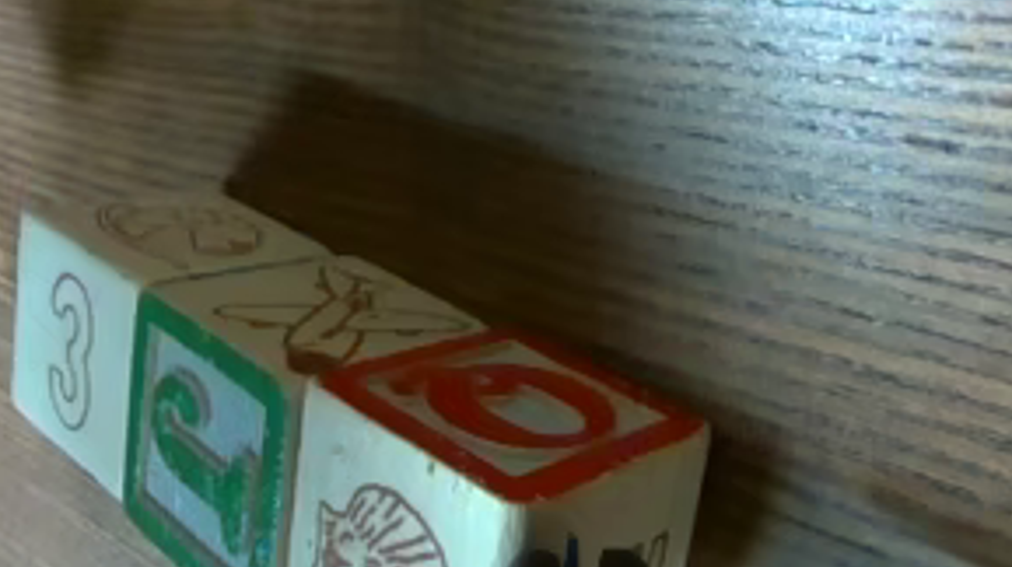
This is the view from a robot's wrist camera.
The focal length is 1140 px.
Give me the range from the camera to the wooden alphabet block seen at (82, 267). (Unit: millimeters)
138
